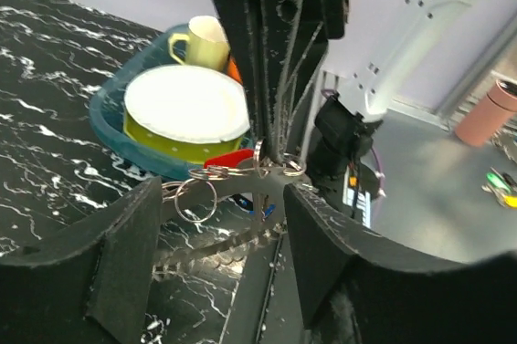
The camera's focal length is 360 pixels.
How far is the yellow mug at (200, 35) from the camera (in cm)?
67.7
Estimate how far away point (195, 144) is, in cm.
50.8
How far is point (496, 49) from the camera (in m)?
0.694
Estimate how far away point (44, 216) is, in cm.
46.2
